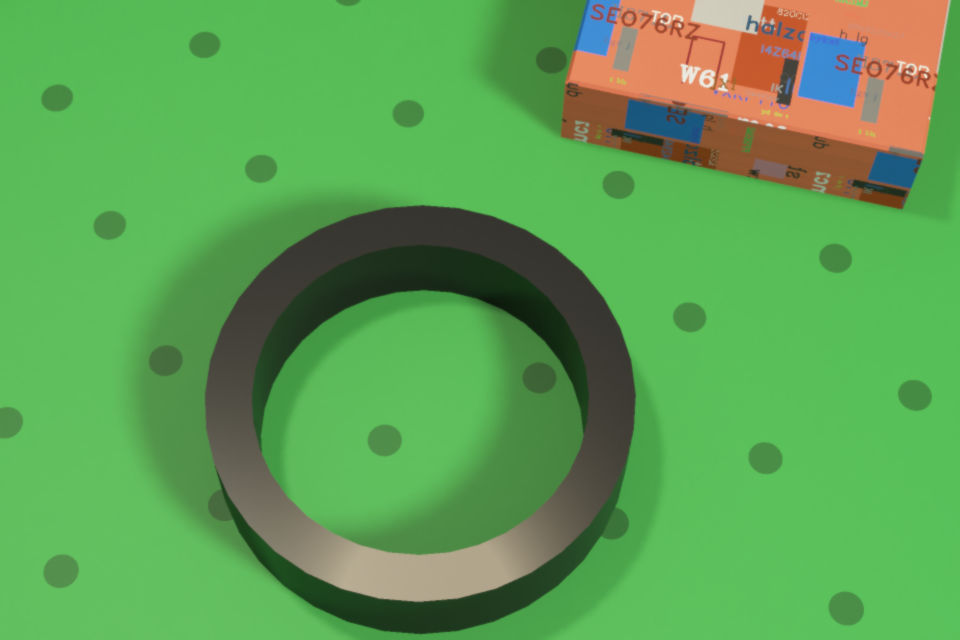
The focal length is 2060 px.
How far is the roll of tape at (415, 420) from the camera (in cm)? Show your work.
True span: about 9.6 cm
Opposite edges: (216, 470), (631, 366)
Apparent span = sqrt((631 - 216)^2 + (470 - 366)^2) = 428 px
Depth = focal length * true span / apparent span = 2060 * 9.6 / 428 = 46.2 cm
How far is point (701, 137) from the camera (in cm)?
50.5
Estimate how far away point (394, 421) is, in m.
0.488
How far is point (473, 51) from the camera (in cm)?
53.3
